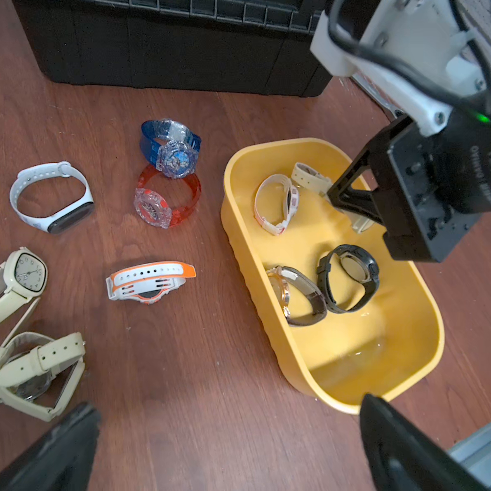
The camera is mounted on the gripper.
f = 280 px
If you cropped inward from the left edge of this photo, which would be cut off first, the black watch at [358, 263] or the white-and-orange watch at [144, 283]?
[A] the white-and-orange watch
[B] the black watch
A
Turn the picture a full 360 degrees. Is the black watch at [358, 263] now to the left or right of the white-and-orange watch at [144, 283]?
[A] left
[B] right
B
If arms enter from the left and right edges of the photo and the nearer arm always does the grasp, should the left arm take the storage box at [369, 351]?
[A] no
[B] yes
A
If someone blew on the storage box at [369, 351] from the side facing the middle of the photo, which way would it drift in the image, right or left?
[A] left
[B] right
B
